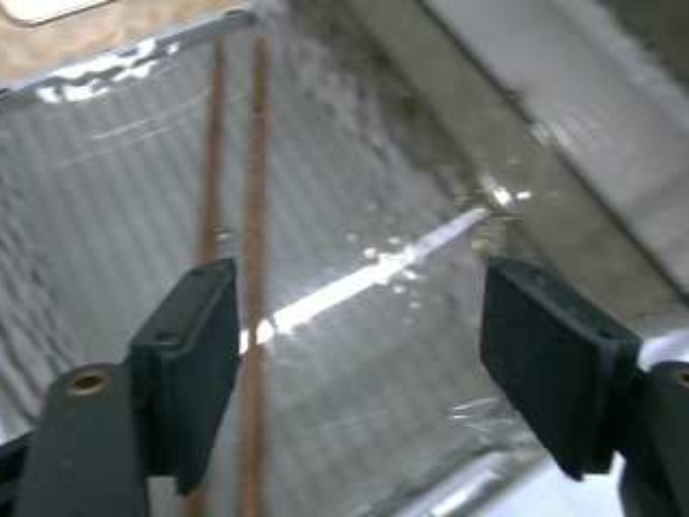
**Question:** depth of the spot at pixel (672, 328)
**Answer:** ~15.3 cm.

**Question:** How far away from the viewer does the spot at pixel (502, 496) sit?
**Answer:** ~18.8 cm.

**Question:** Which one is closer to the lens, the spot at pixel (517, 367) or the spot at pixel (123, 317), in this image?
**Answer:** The spot at pixel (517, 367).

**Question:** Who's closer to the camera, the spot at pixel (9, 362) or the spot at pixel (1, 156)?
**Answer:** The spot at pixel (9, 362).

**Question:** Give me the depth of the spot at pixel (201, 227).
**Answer:** ~21.5 cm.

**Question:** Measure the spot at pixel (9, 362) to the spot at pixel (672, 328), straight line.
**Answer:** ~20.1 cm.

**Question:** Determine the distance from the spot at pixel (502, 496) to the spot at pixel (517, 367).
**Answer:** ~12.6 cm.

**Question:** how far between the spot at pixel (1, 156) and the spot at pixel (123, 317)
**Answer:** ~10.5 cm.

